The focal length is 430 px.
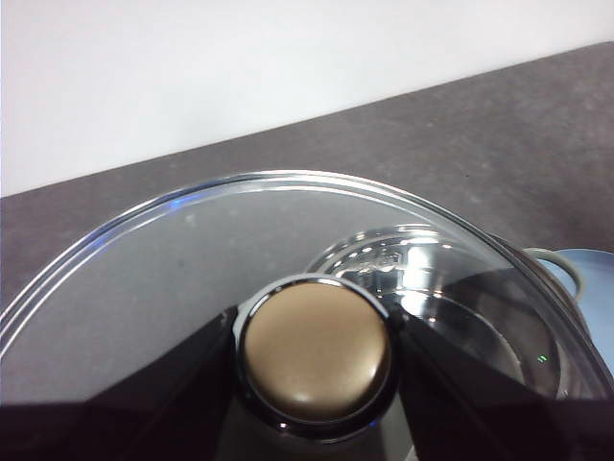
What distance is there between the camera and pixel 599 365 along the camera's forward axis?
0.154m

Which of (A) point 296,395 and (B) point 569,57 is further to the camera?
(B) point 569,57

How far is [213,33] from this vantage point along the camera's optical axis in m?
0.709

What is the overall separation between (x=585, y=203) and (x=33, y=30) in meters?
0.833

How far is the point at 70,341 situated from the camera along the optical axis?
0.539 ft

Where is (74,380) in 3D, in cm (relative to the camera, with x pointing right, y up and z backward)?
(-8.7, -5.4, -15.9)

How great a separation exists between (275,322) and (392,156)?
682 mm

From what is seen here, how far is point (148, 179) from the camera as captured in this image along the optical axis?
77.7 cm

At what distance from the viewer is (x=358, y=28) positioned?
2.575ft

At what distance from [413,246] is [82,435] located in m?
0.150

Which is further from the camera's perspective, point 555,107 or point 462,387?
point 555,107

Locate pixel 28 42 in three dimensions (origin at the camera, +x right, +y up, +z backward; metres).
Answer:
(-0.414, 0.273, -0.631)

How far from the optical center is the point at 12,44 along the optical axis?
0.625m

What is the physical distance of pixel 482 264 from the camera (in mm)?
179

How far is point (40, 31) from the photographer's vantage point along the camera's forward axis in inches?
24.68

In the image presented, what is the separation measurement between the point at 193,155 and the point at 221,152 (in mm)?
52

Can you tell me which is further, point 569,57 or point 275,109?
point 569,57
